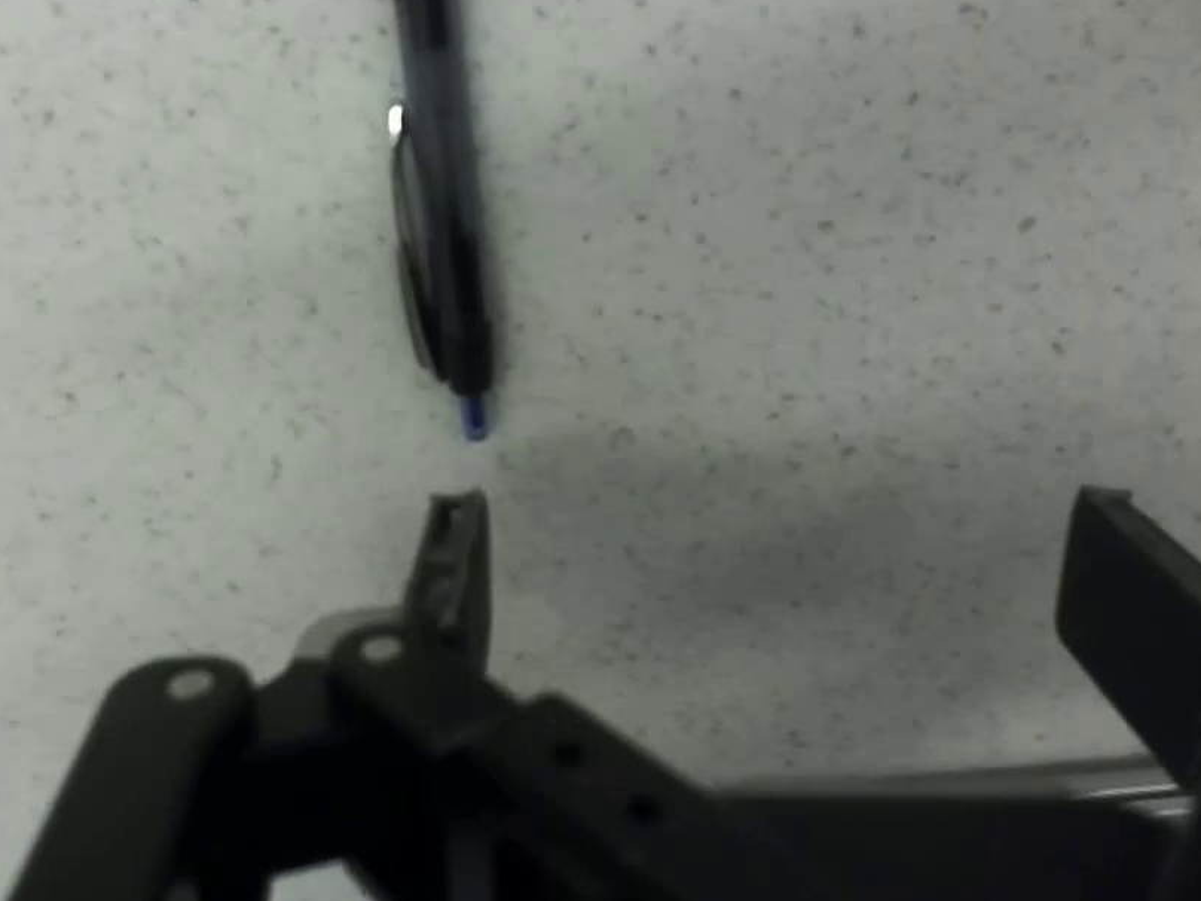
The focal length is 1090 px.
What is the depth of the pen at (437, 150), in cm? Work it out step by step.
Real size: about 1.4 cm
Edge pixels: (393, 154), (474, 147)
Size in the image = sqrt((474 - 393)^2 + (154 - 147)^2) = 81 px
Distance = focal length * real size / size in the image = 1090 * 1.4 / 81 = 18.8 cm
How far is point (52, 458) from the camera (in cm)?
20.6
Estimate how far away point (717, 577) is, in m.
0.22
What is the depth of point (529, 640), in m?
0.22
